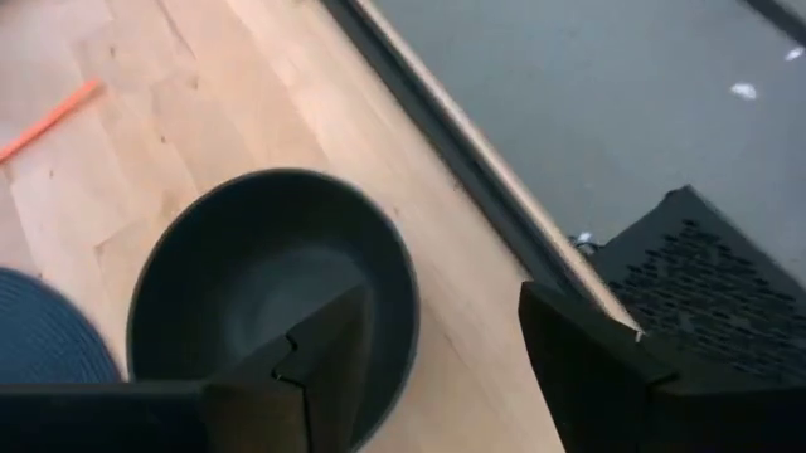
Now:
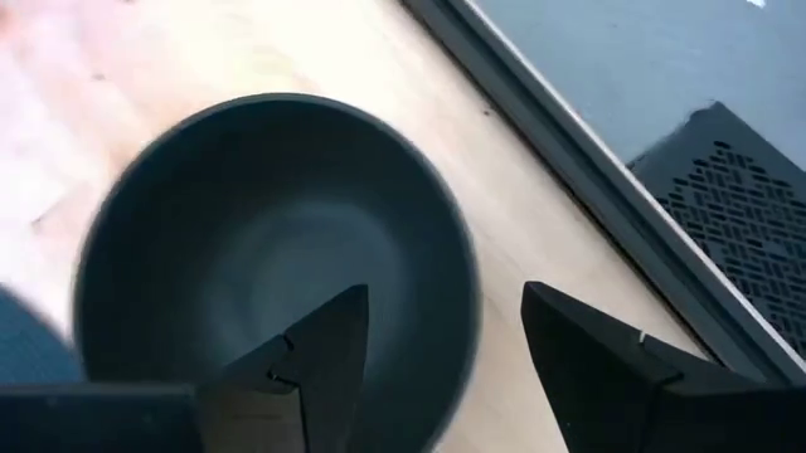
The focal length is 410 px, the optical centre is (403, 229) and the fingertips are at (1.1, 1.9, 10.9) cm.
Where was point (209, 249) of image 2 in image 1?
[231, 280]
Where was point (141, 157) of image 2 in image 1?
[185, 212]
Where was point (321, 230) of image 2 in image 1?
[318, 271]
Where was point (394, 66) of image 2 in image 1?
[388, 147]
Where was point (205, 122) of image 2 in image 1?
[232, 188]
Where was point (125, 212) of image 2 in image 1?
[171, 250]
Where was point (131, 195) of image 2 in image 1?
[176, 238]
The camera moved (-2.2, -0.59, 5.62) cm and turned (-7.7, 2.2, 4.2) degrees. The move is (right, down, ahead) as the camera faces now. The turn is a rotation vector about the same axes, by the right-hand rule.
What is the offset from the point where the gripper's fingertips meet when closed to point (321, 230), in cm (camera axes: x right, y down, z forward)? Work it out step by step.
In image 1: (318, 271)
Lens distortion: small
Corrected for the turn = (318, 271) rotated by (7.7, -2.2, -4.2) degrees = (303, 223)
Disparity in x = 303 - 321 = -18 px
Pixels from centre = 303 - 403 = -100 px
Depth = (focal length × move right - pixels from centre × move ahead) / disparity = (410 × (-2.2) - (-100) × 5.62) / (-18) = (-902 - (-562)) / (-18) = -340 / (-18) = 18.9 cm
Right of the camera = (x - centre x) × depth / focal length = (321 - 403) × 18.9 / 410 = -3.8 cm
Down from the camera = (y - centre y) × depth / focal length = (230 - 229) × 18.9 / 410 = 0.0 cm
From the fingertips = (right, down, depth) - fingertips = (-3.8, 0.0, 18.9) - (1.1, 1.9, 10.9) = (-4.9, -1.9, 8.0) cm
Between the fingers? no
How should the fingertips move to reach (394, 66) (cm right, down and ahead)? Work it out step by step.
In image 1: (388, 147)
Lens distortion: small
Corrected for the turn = (388, 147) rotated by (7.7, -2.2, -4.2) degrees = (363, 89)
Disparity in x = 363 - 394 = -31 px
Pixels from centre = 363 - 403 = -40 px
Depth = (focal length × move right - pixels from centre × move ahead) / disparity = (410 × (-2.2) - (-40) × 5.62) / (-31) = (-902 - (-224.8)) / (-31) = -677.2 / (-31) = 21.8 cm
Right of the camera = (x - centre x) × depth / focal length = (394 - 403) × 21.8 / 410 = -0.5 cm
Down from the camera = (y - centre y) × depth / focal length = (66 - 229) × 21.8 / 410 = -8.7 cm
From the fingertips = (right, down, depth) - fingertips = (-0.5, -8.7, 21.8) - (1.1, 1.9, 10.9) = (-1.6, -10.6, 10.9) cm
Between the fingers? no
